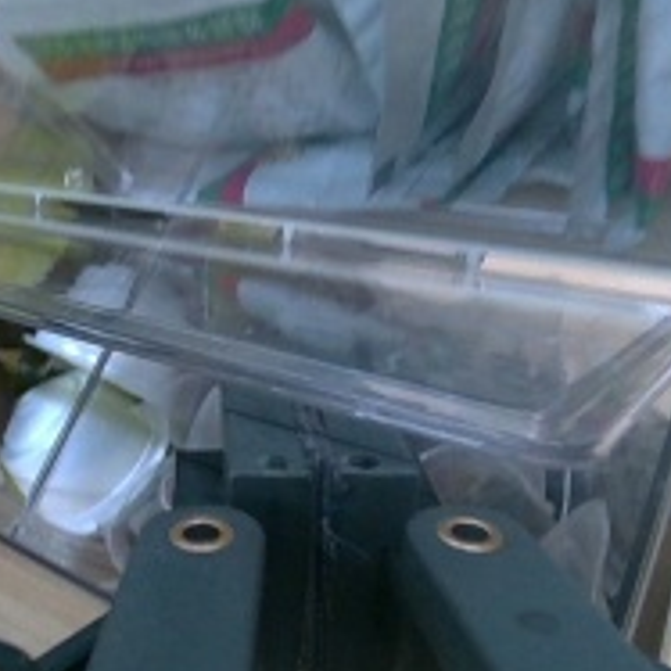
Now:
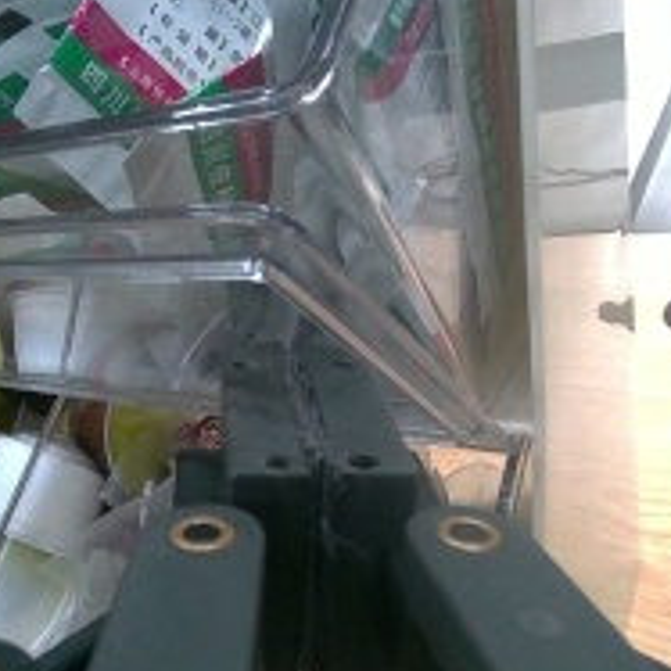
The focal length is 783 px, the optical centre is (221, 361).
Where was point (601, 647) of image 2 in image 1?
on the gripper
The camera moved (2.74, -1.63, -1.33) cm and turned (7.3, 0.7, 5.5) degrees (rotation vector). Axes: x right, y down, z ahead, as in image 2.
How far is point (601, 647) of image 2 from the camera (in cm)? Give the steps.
Same point in image 1: it moves with the camera, so can't triangulate
Estimated depth ≈ 5.7 cm
